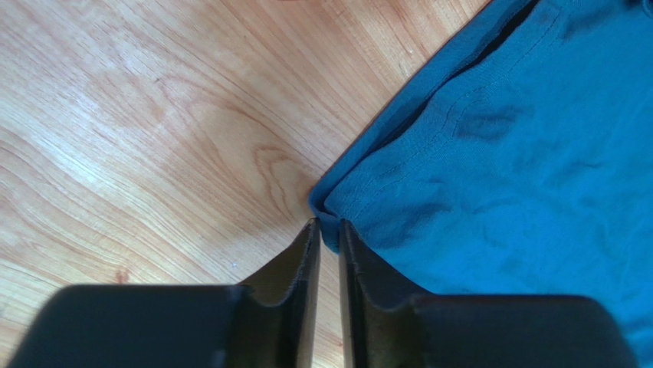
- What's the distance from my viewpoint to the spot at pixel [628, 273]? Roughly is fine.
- 26 cm
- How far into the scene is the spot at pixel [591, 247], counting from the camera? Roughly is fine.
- 24 cm
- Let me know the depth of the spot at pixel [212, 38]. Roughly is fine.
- 12 cm
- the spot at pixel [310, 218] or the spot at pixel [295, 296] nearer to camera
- the spot at pixel [295, 296]
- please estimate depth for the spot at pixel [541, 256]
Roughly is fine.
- 23 cm
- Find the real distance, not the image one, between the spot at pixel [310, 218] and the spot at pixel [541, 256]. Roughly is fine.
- 17 cm
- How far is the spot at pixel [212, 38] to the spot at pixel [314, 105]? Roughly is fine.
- 5 cm
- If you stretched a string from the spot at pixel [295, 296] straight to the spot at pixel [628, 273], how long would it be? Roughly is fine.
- 32 cm
